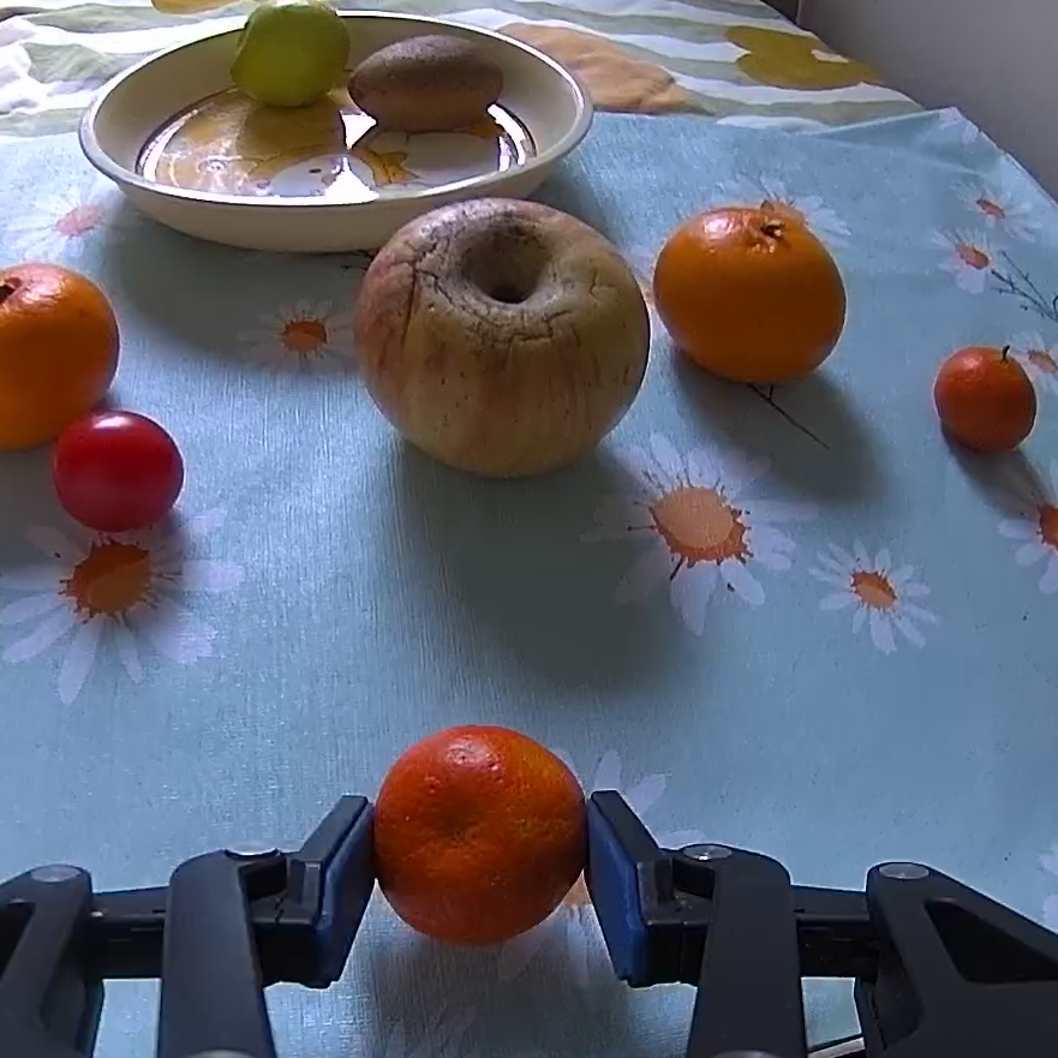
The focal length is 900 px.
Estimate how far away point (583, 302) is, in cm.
19.5
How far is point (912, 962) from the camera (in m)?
0.076
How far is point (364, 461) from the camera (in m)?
0.237
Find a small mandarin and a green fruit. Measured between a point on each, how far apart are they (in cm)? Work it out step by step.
Small mandarin: at (479, 834), depth ≈ 13.4 cm
Green fruit: at (291, 49), depth ≈ 31.4 cm
Offset across the image ≈ 28.0 cm
Depth offset = 31.4 - 13.4 = 18.0 cm
Straight-line distance = √(offset across the image² + depth offset²) = √(28.0² + 18.0²) = 33.3 cm
